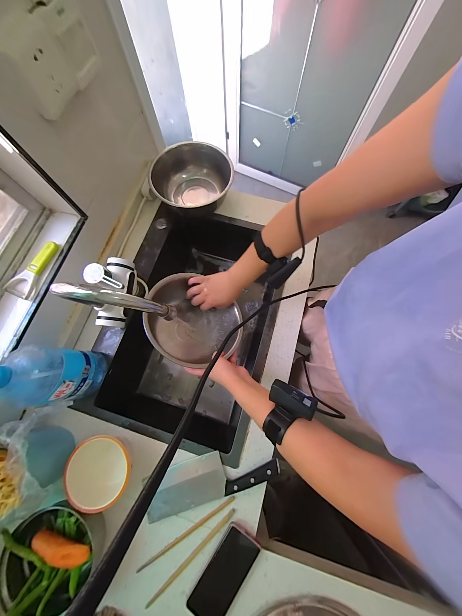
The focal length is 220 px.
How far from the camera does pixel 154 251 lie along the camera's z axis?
0.65m

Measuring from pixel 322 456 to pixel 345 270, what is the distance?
53.99 inches

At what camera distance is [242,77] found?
1520 mm

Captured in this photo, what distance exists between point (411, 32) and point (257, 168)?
0.88 meters

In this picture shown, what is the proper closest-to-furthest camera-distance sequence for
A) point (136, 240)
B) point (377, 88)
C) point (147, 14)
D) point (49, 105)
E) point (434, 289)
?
point (434, 289) → point (49, 105) → point (136, 240) → point (377, 88) → point (147, 14)

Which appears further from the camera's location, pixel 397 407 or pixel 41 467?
pixel 41 467

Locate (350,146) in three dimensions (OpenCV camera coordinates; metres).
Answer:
(0.616, -0.835, 1.111)

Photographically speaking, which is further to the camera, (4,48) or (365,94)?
(365,94)

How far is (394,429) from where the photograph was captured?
0.729 feet

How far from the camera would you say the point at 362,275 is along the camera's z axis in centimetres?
28.3

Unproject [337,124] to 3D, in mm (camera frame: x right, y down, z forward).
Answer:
(599, -1028, 1210)

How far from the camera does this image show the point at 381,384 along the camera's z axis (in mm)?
243

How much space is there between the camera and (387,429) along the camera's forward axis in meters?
0.23

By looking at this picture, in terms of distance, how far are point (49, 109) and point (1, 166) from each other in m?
0.15

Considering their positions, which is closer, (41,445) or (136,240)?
(41,445)

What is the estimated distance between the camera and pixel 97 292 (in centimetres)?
30.6

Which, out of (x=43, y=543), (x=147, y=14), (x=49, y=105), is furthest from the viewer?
(x=147, y=14)

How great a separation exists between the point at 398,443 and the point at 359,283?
184 millimetres

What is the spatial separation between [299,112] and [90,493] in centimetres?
168.9

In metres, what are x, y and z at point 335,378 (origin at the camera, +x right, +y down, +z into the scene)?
(0.189, 0.128, 0.392)

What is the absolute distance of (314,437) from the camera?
0.984 feet

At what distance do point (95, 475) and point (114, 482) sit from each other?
4.6 cm

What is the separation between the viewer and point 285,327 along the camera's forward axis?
0.58m
